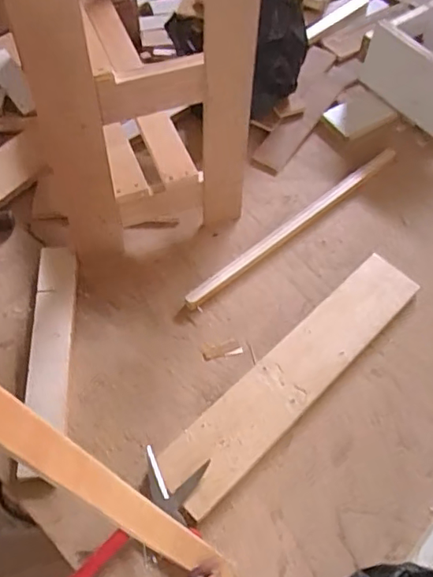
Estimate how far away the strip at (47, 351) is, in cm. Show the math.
Opposite edges: (57, 247), (46, 422)
True size ≈ 21.1 cm
Size in the image = sqrt((57 - 46)^2 + (422 - 247)^2) = 175 px
Focal length ≈ 550 px
Depth = focal length * true size / size in the image = 550 * 21.1 / 175 = 66.3 cm
